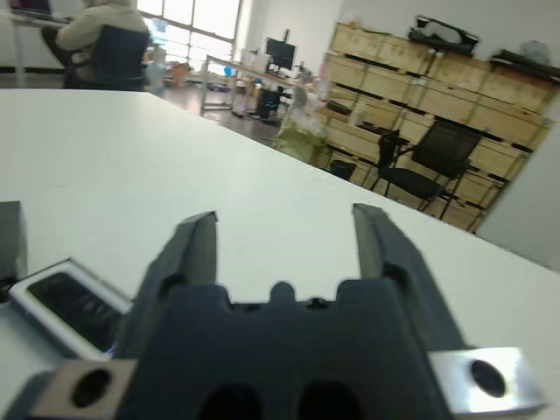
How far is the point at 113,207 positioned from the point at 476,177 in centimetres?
269.8

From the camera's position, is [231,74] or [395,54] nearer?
[395,54]

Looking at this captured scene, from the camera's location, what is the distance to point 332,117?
9.184 ft

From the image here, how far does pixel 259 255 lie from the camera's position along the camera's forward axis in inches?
12.22

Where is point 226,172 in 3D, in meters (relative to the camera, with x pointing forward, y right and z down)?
(0.494, -0.120, -0.098)

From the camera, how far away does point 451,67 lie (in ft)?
7.533

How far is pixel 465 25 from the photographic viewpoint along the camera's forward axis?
7.613 feet

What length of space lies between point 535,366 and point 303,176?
0.481m

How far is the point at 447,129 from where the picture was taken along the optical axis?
207.3cm

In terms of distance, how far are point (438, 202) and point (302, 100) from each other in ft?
5.580

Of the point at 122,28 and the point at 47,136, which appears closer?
the point at 47,136

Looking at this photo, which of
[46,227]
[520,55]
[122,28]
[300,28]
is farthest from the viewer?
[300,28]

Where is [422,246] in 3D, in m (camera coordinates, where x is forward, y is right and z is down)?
(0.445, 0.228, 0.037)

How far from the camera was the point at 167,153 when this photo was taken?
498 millimetres

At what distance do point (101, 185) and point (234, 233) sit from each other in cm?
19.2

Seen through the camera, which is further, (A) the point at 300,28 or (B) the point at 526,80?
(A) the point at 300,28

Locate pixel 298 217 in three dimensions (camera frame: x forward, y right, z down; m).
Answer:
(0.417, 0.016, -0.011)

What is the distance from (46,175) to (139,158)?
137 mm

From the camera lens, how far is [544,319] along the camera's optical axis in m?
0.350

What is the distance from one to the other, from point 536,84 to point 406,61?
3.562 feet

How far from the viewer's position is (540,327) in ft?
1.085

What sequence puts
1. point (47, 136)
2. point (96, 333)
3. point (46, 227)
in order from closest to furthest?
point (96, 333)
point (46, 227)
point (47, 136)

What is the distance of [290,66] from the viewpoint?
11.691 feet
